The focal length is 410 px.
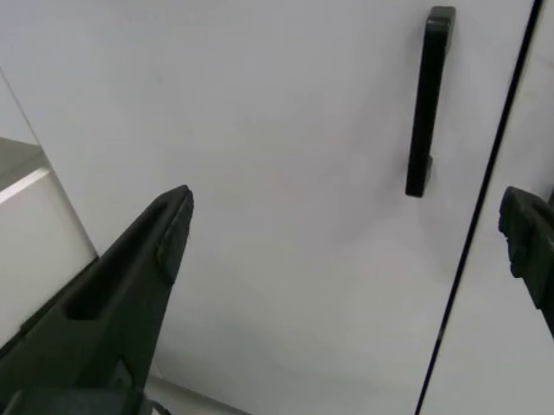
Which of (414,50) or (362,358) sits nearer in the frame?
(414,50)

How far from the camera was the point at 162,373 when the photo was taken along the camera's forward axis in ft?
2.27

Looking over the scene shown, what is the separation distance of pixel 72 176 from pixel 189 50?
223 millimetres

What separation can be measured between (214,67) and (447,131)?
5.86 inches

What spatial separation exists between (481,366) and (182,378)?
48.9 centimetres

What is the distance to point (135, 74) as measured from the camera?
29.5 cm

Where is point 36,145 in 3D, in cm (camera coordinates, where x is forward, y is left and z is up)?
(41.1, 22.8, 6.0)

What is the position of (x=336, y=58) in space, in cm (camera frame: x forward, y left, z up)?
(22.2, -3.4, 8.3)

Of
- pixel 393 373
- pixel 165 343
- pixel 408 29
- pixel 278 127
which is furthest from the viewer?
pixel 165 343

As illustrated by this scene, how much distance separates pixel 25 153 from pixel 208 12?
0.32 metres

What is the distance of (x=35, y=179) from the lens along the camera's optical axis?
435 millimetres

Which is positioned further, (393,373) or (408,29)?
(393,373)

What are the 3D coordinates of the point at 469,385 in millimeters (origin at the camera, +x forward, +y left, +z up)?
(359, -180, -168)

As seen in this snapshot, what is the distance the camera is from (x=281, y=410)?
1.895 feet

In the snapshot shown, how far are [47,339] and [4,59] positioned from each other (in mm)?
356

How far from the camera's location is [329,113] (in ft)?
0.81

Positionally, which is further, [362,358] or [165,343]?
[165,343]

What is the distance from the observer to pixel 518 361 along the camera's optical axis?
1.027ft

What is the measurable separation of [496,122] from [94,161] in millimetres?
335

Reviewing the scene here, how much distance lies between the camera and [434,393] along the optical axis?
0.39 m

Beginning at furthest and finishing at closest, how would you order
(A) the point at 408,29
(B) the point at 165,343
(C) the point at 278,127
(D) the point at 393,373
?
1. (B) the point at 165,343
2. (D) the point at 393,373
3. (C) the point at 278,127
4. (A) the point at 408,29

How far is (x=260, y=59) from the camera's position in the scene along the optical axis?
0.801 ft

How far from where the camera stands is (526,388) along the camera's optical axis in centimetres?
32.8
